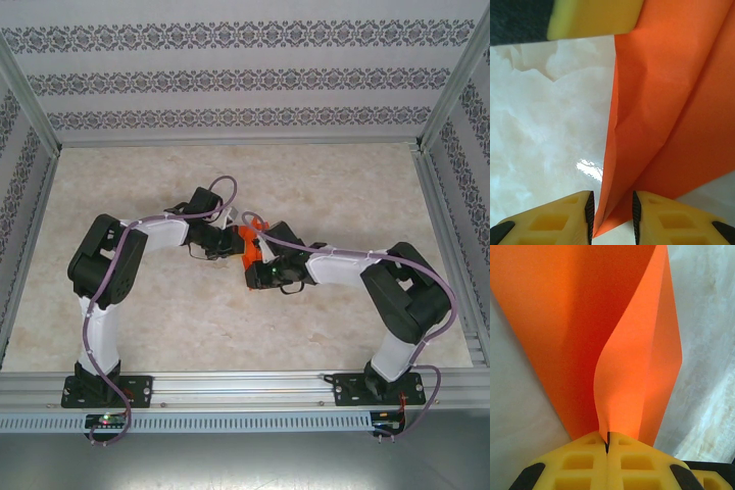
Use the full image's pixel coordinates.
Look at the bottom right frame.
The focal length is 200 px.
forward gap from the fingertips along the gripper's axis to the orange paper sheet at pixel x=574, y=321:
1.2cm.
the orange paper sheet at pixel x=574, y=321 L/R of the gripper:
Left.
